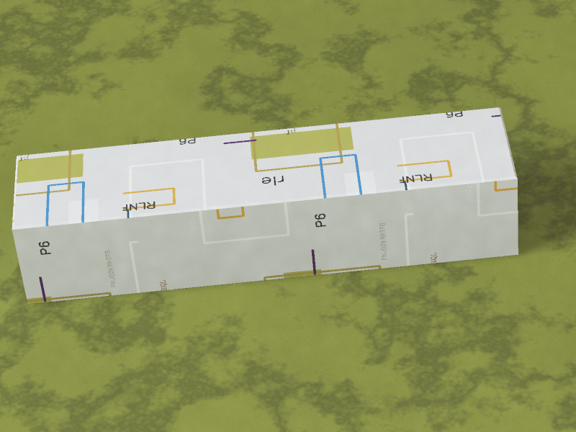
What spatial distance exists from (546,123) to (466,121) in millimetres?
71

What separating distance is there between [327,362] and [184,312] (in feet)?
0.208

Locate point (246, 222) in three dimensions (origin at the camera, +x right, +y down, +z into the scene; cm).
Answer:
(-1.6, 0.3, 78.5)

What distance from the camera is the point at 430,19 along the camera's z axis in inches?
36.70

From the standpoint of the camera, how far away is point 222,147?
80.7 centimetres

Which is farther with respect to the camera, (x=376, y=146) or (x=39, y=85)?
(x=39, y=85)

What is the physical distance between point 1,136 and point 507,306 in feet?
0.792

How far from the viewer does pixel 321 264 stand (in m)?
0.800

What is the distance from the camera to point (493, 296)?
0.788 meters

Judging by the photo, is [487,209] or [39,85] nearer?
[487,209]

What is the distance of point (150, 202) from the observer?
784 millimetres

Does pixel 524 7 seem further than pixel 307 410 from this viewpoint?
Yes

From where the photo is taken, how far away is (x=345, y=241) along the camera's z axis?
2.604 ft

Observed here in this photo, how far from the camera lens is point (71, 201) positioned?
0.789m

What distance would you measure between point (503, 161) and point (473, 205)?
20 mm

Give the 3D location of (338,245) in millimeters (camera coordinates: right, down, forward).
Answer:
(19, 11, 795)

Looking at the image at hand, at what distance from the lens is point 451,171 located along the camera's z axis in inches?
30.89

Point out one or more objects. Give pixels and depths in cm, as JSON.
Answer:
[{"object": "box", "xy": [265, 205], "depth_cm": 78.0}]
